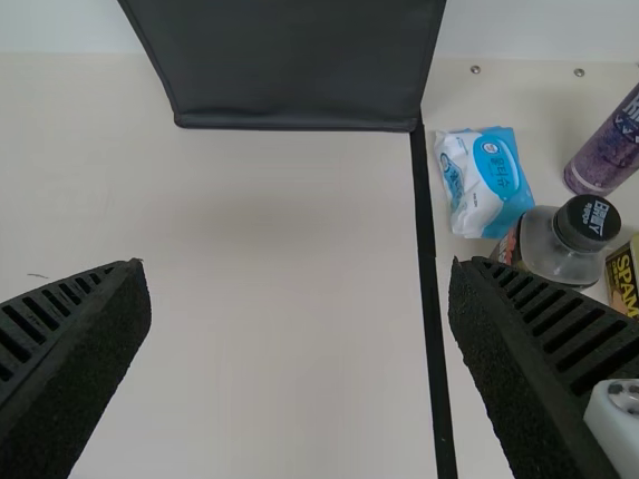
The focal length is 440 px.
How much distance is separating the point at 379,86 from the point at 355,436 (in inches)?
14.21

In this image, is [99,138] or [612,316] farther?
[99,138]

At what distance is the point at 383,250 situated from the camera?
471 millimetres

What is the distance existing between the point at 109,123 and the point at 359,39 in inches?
12.76

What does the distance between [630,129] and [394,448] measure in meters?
0.369

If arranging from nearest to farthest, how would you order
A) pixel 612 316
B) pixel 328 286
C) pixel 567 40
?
pixel 612 316, pixel 328 286, pixel 567 40

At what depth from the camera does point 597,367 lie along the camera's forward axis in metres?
0.070

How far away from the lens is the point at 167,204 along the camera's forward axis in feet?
1.624

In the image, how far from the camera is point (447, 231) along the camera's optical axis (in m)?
0.481

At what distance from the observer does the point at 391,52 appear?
44.3 centimetres

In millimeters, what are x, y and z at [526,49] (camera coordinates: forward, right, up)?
(583, 281, 258)

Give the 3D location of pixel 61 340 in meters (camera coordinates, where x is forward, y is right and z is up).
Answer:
(0.079, -0.046, -0.018)

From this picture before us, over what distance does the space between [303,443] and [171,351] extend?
15.4cm

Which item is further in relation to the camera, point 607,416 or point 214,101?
point 214,101

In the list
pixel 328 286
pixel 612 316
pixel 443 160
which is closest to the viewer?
pixel 612 316

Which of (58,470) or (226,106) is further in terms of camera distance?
(226,106)

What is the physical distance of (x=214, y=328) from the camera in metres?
0.435

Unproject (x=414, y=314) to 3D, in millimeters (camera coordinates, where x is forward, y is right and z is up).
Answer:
(440, 96, -76)

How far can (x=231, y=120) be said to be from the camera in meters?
0.532

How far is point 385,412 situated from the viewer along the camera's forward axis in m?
0.401

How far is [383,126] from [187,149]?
237mm

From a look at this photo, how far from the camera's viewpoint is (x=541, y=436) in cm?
6.6

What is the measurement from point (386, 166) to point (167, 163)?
0.257 metres
